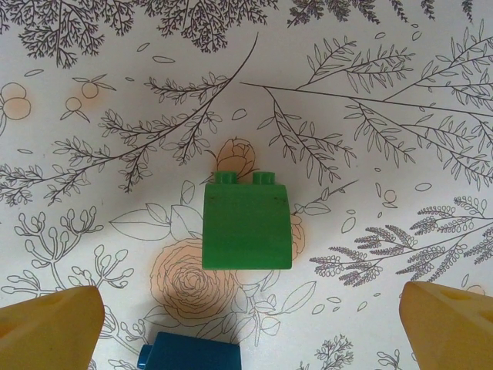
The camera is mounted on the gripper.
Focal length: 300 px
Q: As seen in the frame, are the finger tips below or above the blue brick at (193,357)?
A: above
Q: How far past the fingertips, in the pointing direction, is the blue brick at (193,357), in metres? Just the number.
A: 0.013
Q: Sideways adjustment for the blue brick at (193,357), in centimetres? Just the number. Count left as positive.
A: +2.4
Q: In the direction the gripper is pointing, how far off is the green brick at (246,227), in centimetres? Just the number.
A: 2.2
